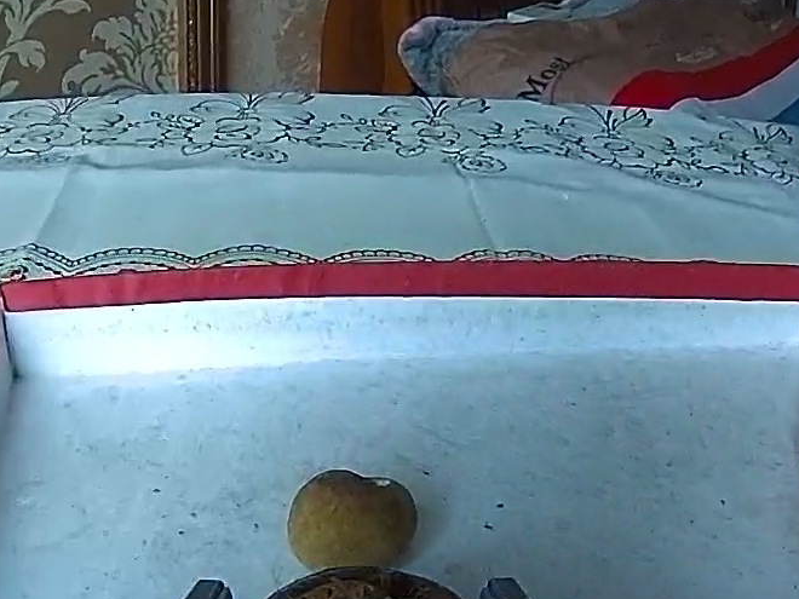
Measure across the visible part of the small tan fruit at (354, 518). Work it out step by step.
Real size ≈ 3.2 cm
Edges: (286, 523), (418, 514)
Size in the image = √((418 - 286)² + (523 - 514)²) = 132 px
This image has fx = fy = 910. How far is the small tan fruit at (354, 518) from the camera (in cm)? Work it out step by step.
Distance from the camera = focal length × real size / size in the image = 910 × 3.2 / 132 = 22.1 cm
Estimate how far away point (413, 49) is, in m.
1.10
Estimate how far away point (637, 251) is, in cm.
40.3
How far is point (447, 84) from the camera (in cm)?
108.9
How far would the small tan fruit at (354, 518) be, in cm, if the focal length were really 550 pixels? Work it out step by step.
Distance from the camera = focal length × real size / size in the image = 550 × 3.2 / 132 = 13.3 cm
